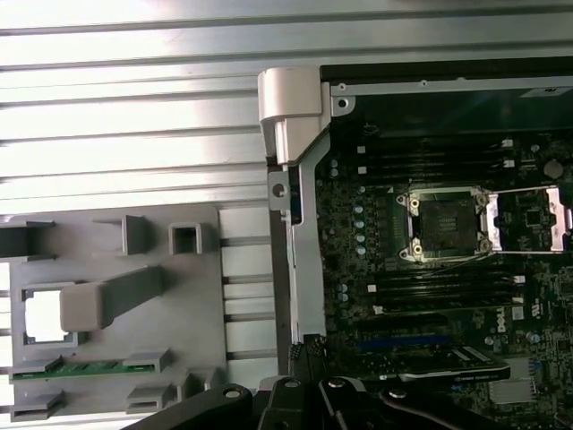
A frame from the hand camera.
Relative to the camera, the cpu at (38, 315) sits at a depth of 34.9 centimetres.
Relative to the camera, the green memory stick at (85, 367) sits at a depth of 34.9 centimetres.
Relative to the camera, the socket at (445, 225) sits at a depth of 35.9 centimetres.
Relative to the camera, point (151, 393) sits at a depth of 34.9 centimetres.
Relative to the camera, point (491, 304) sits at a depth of 35.1 centimetres.
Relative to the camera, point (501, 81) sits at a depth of 21.3 centimetres.
